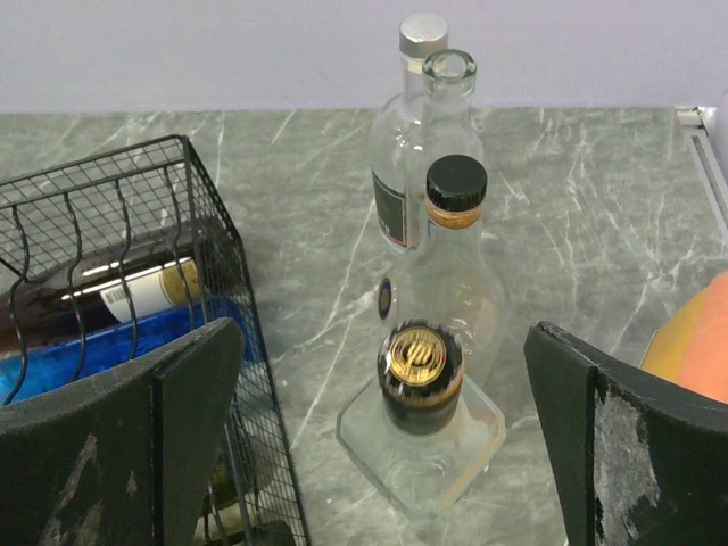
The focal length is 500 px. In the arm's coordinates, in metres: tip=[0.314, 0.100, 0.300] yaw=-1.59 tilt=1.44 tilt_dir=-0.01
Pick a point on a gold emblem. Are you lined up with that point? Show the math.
Gold emblem: pixel (419, 347)
Spot straight below the gripper: (387, 355)
Offset right in the image: about 0.011 m
Offset up in the image: about 0.002 m
Image right, in the arm's axes = (cos(yaw), sin(yaw)) = (cos(-1.59), sin(-1.59)) = (-0.019, -1.000)
Image up, in the arm's axes = (-sin(yaw), cos(yaw)) = (1.000, -0.019)
Move = offset right * image right + offset up * image up = 0.011 * (-0.019, -1.000) + 0.002 * (1.000, -0.019) = (0.002, -0.011) m
Target = tip + move = (0.314, 0.100) + (0.002, -0.011) = (0.316, 0.089) m
Distance to move = sqrt(0.002^2 + (-0.011)^2) = 0.011 m
Lined up (within 0.02 m)? 0.011 < 0.02, so yes
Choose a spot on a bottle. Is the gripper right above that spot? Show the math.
Bottle: pixel (424, 25)
Spot straight below the gripper: (387, 355)
Offset right in the image: about 0.017 m
Offset up in the image: about 0.245 m
Image right, in the arm's axes = (cos(yaw), sin(yaw)) = (cos(-1.59), sin(-1.59)) = (-0.019, -1.000)
Image up, in the arm's axes = (-sin(yaw), cos(yaw)) = (1.000, -0.019)
Move = offset right * image right + offset up * image up = 0.017 * (-0.019, -1.000) + 0.245 * (1.000, -0.019) = (0.245, -0.022) m
Target = tip + move = (0.314, 0.100) + (0.245, -0.022) = (0.559, 0.078) m
Distance to move = sqrt(0.245^2 + (-0.022)^2) = 0.246 m
Lined up (within 0.02 m)? 0.246 >= 0.02, so no
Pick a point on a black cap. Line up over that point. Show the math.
Black cap: pixel (455, 173)
Spot straight below the gripper: (387, 355)
Offset right in the image: about 0.028 m
Offset up in the image: about 0.098 m
Image right, in the arm's axes = (cos(yaw), sin(yaw)) = (cos(-1.59), sin(-1.59)) = (-0.019, -1.000)
Image up, in the arm's axes = (-sin(yaw), cos(yaw)) = (1.000, -0.019)
Move = offset right * image right + offset up * image up = 0.028 * (-0.019, -1.000) + 0.098 * (1.000, -0.019) = (0.097, -0.030) m
Target = tip + move = (0.314, 0.100) + (0.097, -0.030) = (0.411, 0.070) m
Distance to move = sqrt(0.097^2 + (-0.030)^2) = 0.102 m
Lined up already (within 0.02 m)? 0.102 >= 0.02, so no
